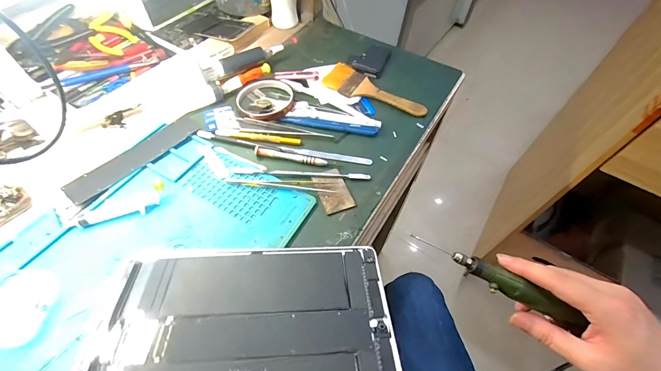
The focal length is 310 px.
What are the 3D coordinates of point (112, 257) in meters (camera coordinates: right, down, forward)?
(-0.221, 0.073, 0.313)

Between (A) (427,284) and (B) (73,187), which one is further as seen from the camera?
(A) (427,284)

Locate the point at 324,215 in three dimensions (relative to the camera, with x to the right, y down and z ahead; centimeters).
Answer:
(-0.7, 3.5, 35.7)

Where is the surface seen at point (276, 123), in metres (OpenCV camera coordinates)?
(-0.075, -0.086, 0.430)

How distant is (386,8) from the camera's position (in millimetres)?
1086

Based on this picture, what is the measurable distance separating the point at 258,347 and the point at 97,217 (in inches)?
9.02

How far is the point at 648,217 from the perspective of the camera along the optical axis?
0.980 metres

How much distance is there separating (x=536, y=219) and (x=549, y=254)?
0.393 feet

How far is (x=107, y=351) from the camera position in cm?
24.5

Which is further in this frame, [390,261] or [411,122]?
[390,261]

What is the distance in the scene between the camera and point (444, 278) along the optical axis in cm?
107.9

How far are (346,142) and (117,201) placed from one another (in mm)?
283

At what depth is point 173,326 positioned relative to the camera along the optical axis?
263 mm

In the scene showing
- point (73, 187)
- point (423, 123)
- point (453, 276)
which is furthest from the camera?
point (453, 276)

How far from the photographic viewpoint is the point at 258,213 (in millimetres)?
354

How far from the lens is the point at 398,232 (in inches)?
45.93

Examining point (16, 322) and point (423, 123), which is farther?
point (423, 123)

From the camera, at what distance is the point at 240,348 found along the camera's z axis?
0.253 m

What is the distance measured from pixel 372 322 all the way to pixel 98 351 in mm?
223

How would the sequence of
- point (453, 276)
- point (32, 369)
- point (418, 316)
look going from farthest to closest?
1. point (453, 276)
2. point (418, 316)
3. point (32, 369)

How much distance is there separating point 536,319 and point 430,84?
364mm

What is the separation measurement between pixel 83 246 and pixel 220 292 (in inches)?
6.08

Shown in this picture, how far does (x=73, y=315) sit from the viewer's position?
28.4 centimetres
